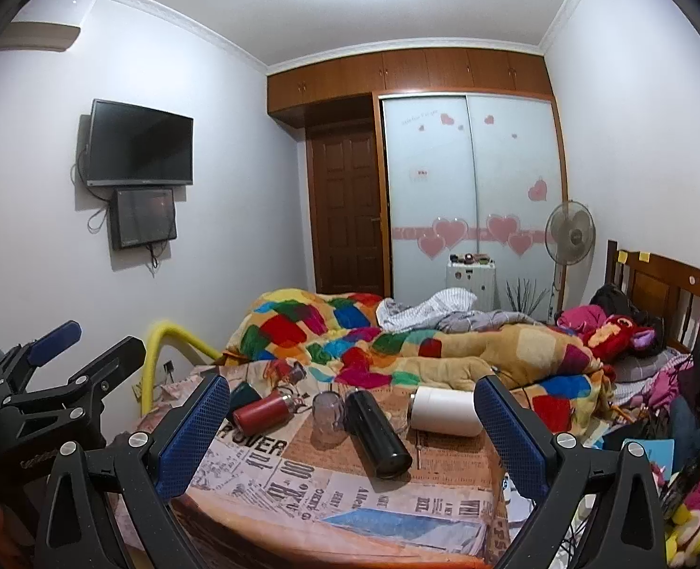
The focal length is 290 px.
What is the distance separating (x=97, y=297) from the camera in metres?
0.97

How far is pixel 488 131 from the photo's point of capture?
1.90m

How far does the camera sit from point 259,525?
12.05 inches

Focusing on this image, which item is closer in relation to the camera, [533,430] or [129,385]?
[533,430]

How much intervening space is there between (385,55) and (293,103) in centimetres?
93.2

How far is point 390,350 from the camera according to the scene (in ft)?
3.28

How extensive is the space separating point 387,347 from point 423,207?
154.5 centimetres

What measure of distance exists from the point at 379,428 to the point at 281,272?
2.44 metres

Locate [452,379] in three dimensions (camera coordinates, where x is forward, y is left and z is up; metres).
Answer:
(0.769, -0.293, -0.268)

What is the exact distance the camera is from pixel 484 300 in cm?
189.2

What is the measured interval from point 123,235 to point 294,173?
7.121 feet

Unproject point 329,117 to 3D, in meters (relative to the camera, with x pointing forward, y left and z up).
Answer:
(2.620, 0.211, 1.705)

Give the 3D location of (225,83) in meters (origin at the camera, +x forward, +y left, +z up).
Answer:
(1.711, 0.956, 1.565)

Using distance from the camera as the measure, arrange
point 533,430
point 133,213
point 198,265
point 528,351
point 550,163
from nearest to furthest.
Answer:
point 533,430 → point 528,351 → point 133,213 → point 198,265 → point 550,163

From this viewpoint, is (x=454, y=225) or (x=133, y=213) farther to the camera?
(x=454, y=225)

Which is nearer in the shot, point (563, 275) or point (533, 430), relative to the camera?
point (533, 430)

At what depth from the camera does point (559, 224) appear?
4.771 ft

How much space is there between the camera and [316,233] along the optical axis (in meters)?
3.18

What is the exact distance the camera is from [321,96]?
7.163 ft

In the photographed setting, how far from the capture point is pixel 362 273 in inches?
122.77

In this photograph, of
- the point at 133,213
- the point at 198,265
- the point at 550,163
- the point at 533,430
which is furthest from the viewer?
the point at 550,163

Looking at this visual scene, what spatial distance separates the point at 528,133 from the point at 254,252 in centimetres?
247.4

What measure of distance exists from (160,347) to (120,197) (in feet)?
2.74
